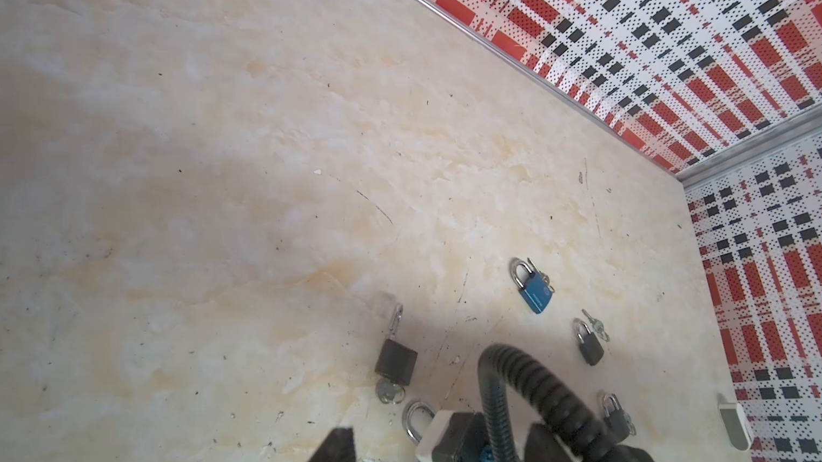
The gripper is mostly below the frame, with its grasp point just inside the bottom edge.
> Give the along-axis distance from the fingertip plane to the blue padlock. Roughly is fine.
31 centimeters
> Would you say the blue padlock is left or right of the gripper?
right
